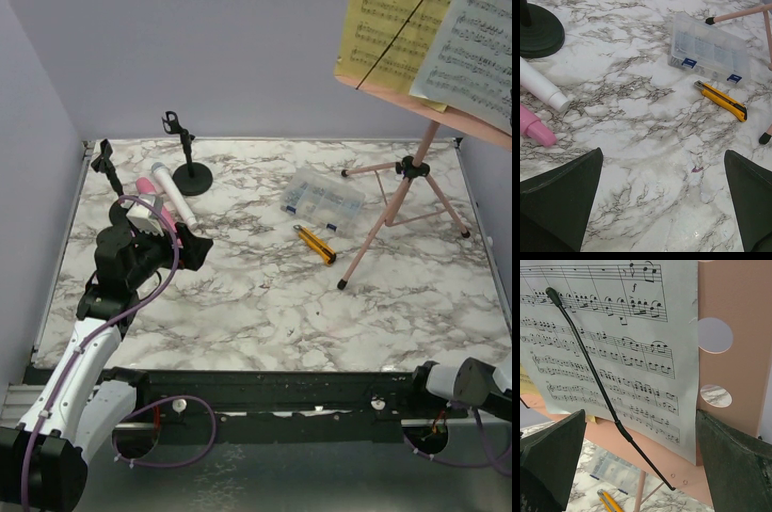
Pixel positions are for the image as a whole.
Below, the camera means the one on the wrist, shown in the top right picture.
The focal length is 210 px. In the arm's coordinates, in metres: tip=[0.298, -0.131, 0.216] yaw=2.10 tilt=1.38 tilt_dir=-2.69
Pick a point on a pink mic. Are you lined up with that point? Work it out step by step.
Pink mic: pixel (523, 124)
Going straight down, the gripper lands at: (620, 198)
Offset right in the picture ≈ -0.147 m
Offset up in the picture ≈ 0.082 m
Picture right, in the arm's axes = (cos(yaw), sin(yaw)) = (cos(2.10), sin(2.10)) = (-0.505, 0.863)
Picture up, in the arm's axes = (-sin(yaw), cos(yaw)) = (-0.863, -0.505)
Move = offset right × picture right + offset up × picture up = -0.147 × (-0.505, 0.863) + 0.082 × (-0.863, -0.505) = (0.003, -0.168) m
Target = tip + move = (0.298, -0.131) + (0.003, -0.168) = (0.301, -0.299) m
Length of the move = √(0.003² + (-0.168)²) = 0.168 m
Lined up (within 0.02 m)? 0.168 ≥ 0.02, so no
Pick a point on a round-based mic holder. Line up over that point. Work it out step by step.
Round-based mic holder: pixel (528, 31)
Going straight down, the gripper lands at: (620, 198)
Offset right in the picture ≈ -0.191 m
Offset up in the picture ≈ 0.254 m
Picture right, in the arm's axes = (cos(yaw), sin(yaw)) = (cos(2.10), sin(2.10)) = (-0.505, 0.863)
Picture up, in the arm's axes = (-sin(yaw), cos(yaw)) = (-0.863, -0.505)
Move = offset right × picture right + offset up × picture up = -0.191 × (-0.505, 0.863) + 0.254 × (-0.863, -0.505) = (-0.123, -0.293) m
Target = tip + move = (0.298, -0.131) + (-0.123, -0.293) = (0.175, -0.424) m
Length of the move = √((-0.123)² + (-0.293)²) = 0.318 m
Already lined up (within 0.02 m)? 0.318 ≥ 0.02, so no
